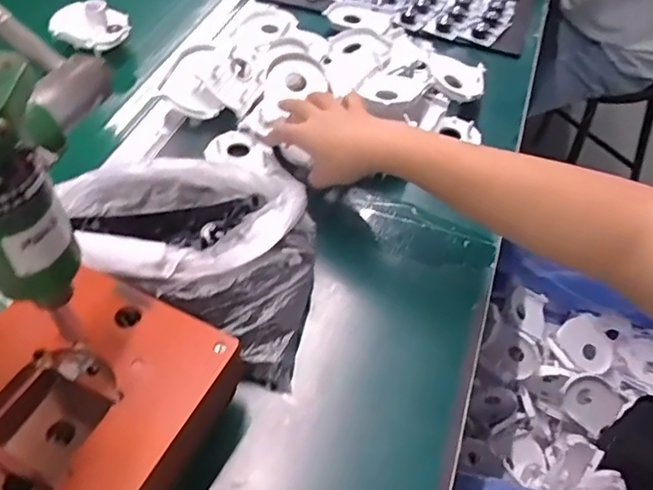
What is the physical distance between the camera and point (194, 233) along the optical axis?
52.0 centimetres

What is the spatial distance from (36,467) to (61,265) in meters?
0.137

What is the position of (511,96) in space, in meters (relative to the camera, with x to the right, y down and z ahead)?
(0.215, -0.173, 0.678)

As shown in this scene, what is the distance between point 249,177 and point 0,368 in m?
0.245

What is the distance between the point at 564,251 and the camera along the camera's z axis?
16.95 inches

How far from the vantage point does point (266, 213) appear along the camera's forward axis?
485mm

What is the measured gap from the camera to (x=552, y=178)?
0.415 m

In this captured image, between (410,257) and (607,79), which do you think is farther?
(607,79)

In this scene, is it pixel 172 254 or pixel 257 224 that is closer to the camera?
pixel 172 254

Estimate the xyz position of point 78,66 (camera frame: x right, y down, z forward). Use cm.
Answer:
(-12.6, -9.1, 29.6)

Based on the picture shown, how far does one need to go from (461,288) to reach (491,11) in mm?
429

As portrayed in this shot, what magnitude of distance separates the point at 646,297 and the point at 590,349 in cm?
45.6

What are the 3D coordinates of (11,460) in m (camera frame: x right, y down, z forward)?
(-0.184, 0.125, 0.339)

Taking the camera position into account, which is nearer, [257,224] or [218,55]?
[257,224]

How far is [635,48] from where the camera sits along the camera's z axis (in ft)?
3.324

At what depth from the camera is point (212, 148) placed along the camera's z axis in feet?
1.898

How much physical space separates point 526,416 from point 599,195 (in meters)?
0.454

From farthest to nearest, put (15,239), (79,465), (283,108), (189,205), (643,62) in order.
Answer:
(643,62)
(283,108)
(189,205)
(79,465)
(15,239)

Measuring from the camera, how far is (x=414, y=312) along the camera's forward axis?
19.10 inches

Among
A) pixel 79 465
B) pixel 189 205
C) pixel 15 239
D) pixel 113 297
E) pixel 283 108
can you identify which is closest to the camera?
pixel 15 239

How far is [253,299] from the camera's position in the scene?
440 millimetres

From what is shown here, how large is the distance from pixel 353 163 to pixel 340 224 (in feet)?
0.219

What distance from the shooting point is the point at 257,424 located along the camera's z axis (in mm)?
419
